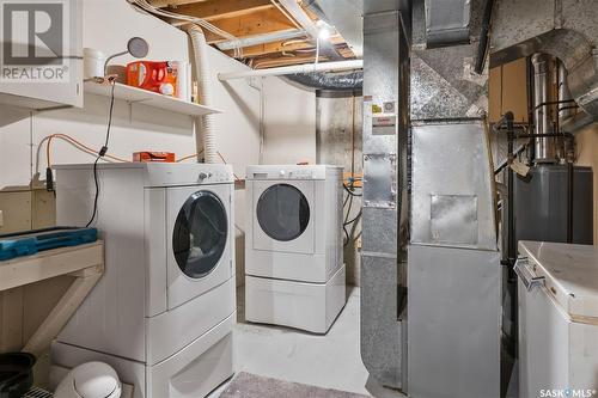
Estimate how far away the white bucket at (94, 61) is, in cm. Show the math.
Edges: (92, 48), (92, 79)
Physical size ≈ 17.4 cm
Size in pixels = 79 - 48 = 31 px
Focal length ≈ 340 px
Depth = focal length × physical size / size in pixels = 340 × 17.4 / 31 = 190.8 cm
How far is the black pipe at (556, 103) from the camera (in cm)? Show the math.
Edges: (532, 106), (575, 103)
Physical size ≈ 29.9 cm
Size in pixels = √((575 - 532)² + (106 - 103)²) = 43 px
Depth = focal length × physical size / size in pixels = 340 × 29.9 / 43 = 236.4 cm
